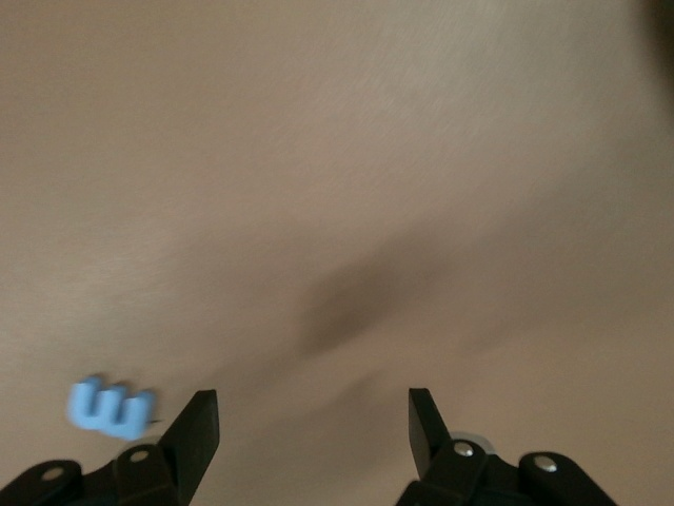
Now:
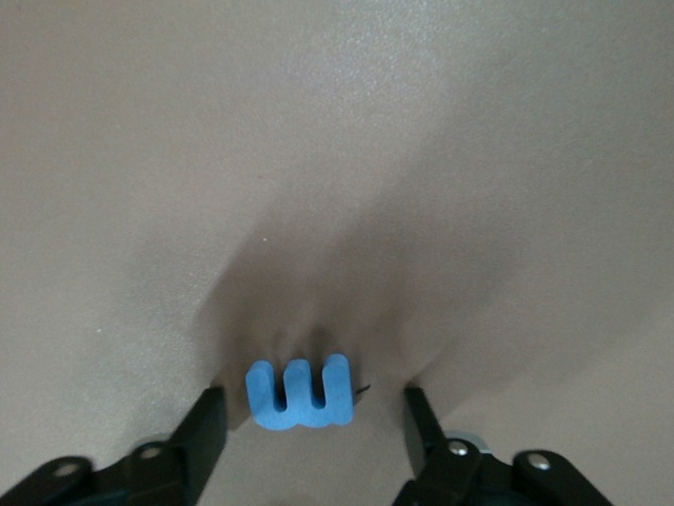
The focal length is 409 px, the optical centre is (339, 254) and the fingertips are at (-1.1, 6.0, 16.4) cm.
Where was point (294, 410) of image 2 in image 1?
[96, 420]
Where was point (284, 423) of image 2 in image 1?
[87, 425]
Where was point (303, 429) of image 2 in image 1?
[100, 434]
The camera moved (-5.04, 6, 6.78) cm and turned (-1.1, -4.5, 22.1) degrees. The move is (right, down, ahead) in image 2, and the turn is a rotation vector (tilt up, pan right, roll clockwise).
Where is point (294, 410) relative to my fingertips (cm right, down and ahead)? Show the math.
In image 1: (96, 420)
Lens distortion: small
Without the rotation = (96, 420) rotated by (1.1, 4.5, -22.1) degrees = (213, 475)
Disparity in x = 213 - 294 = -81 px
Pixels from centre = 213 - 339 = -126 px
Depth = (focal length * move right - pixels from centre * move ahead) / disparity = (409 * (-5.04) - (-126) * 6.78) / (-81) = (-2061.36 - (-854.28)) / (-81) = -1207.08 / (-81) = 14.9 cm
Right of the camera = (x - centre x) * depth / focal length = (294 - 339) * 14.9 / 409 = -1.6 cm
Down from the camera = (y - centre y) * depth / focal length = (410 - 254) * 14.9 / 409 = 5.7 cm
From the fingertips = (right, down, depth) - fingertips = (-1.6, 5.7, 14.9) - (-1.1, 6.0, 16.4) = (-0.5, -0.3, -1.5) cm
Between the fingers? yes
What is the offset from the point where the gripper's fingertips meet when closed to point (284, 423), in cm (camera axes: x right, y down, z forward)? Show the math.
In image 1: (87, 425)
Lens distortion: small
Without the rotation = (87, 425) rotated by (1.1, 4.5, -22.1) degrees = (207, 482)
Disparity in x = 207 - 284 = -77 px
Pixels from centre = 207 - 339 = -132 px
Depth = (focal length * move right - pixels from centre * move ahead) / disparity = (409 * (-5.04) - (-132) * 6.78) / (-77) = (-2061.36 - (-894.96)) / (-77) = -1166.4 / (-77) = 15.1 cm
Right of the camera = (x - centre x) * depth / focal length = (284 - 339) * 15.1 / 409 = -2.0 cm
Down from the camera = (y - centre y) * depth / focal length = (423 - 254) * 15.1 / 409 = 6.2 cm
From the fingertips = (right, down, depth) - fingertips = (-2.0, 6.2, 15.1) - (-1.1, 6.0, 16.4) = (-0.9, 0.2, -1.3) cm
Between the fingers? yes
